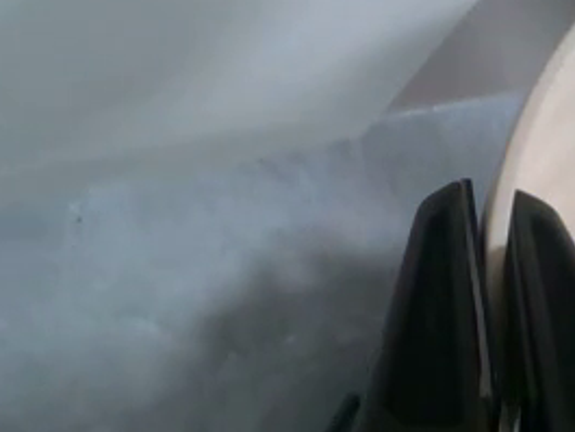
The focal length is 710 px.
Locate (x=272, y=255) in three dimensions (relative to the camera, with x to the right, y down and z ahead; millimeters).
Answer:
(-14, 43, 786)

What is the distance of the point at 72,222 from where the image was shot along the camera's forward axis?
752 millimetres

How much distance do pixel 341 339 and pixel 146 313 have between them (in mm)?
206

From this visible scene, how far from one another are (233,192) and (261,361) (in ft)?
0.600

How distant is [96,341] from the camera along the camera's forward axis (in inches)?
29.50

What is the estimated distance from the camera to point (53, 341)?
742 millimetres

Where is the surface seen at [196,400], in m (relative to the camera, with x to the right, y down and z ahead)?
(-0.091, 0.192, 0.763)

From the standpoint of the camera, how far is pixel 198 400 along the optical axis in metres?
0.763

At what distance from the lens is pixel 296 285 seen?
0.789 meters

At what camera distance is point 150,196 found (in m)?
0.765

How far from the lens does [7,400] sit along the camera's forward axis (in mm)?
734

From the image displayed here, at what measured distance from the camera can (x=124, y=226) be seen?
761 mm

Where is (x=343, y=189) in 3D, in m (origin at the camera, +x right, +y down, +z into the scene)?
(0.065, -0.029, 0.806)

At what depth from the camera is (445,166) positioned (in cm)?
81.5

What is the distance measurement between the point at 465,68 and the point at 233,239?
0.319 meters
